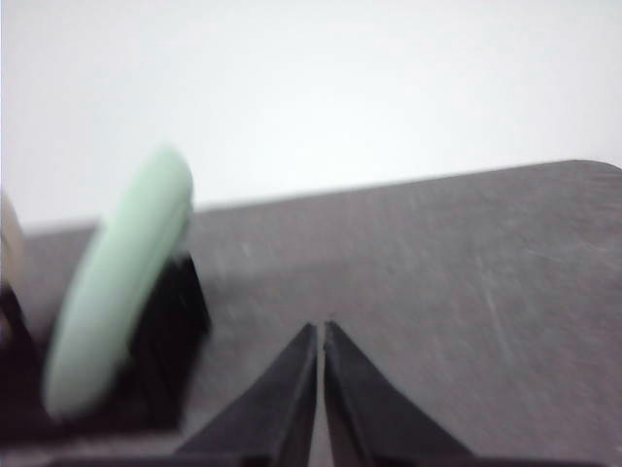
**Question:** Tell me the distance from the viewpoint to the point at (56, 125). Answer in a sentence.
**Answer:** The point at (56, 125) appears at a camera distance of 70.2 centimetres.

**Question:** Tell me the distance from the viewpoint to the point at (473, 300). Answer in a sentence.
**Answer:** The point at (473, 300) appears at a camera distance of 41.3 centimetres.

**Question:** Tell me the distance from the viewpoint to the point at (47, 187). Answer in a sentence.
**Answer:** The point at (47, 187) appears at a camera distance of 74.0 centimetres.

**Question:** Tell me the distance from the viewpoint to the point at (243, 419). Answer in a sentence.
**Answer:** The point at (243, 419) appears at a camera distance of 7.7 centimetres.

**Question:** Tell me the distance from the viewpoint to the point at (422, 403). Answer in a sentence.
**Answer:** The point at (422, 403) appears at a camera distance of 30.7 centimetres.

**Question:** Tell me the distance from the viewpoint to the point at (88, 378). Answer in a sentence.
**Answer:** The point at (88, 378) appears at a camera distance of 27.1 centimetres.

